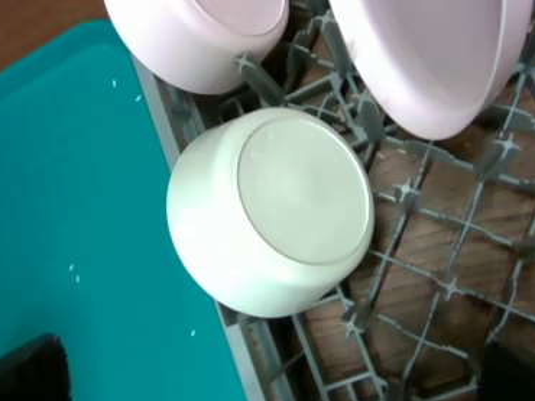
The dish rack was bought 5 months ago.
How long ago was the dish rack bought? 5 months ago
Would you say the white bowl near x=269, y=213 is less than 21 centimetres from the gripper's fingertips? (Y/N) Y
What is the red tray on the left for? The tray is teal, not red; its use isn't shown.
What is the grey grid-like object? It is a dish rack.
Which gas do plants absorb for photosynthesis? Carbon dioxide
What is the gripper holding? Nothing that can be seen.
